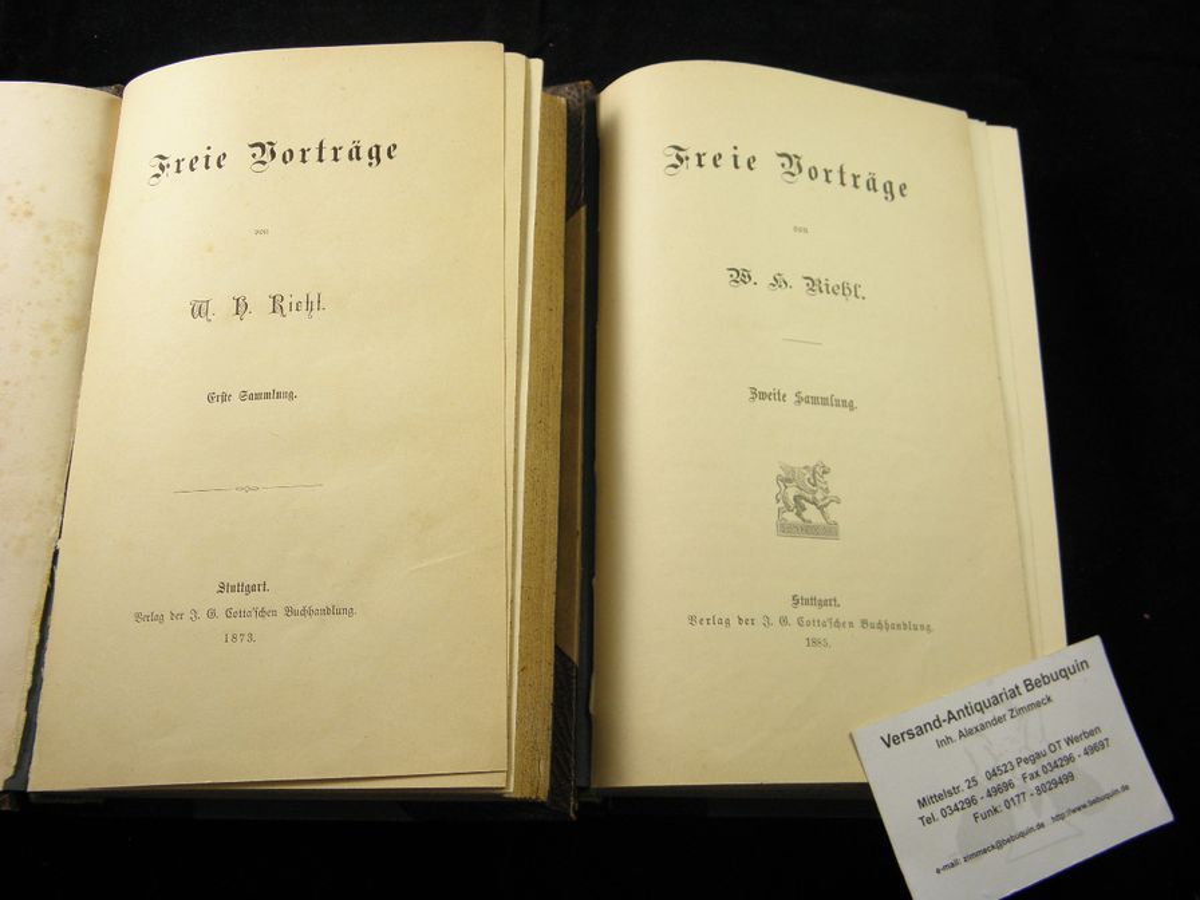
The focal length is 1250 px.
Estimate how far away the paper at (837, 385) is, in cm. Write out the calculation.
Endpoints: (814, 78), (814, 784)
Real size ≈ 21.2 cm
Size in the image = 784 - 78 = 706 px
Depth = focal length × real size / size in the image = 1250 × 21.2 / 706 = 37.5 cm
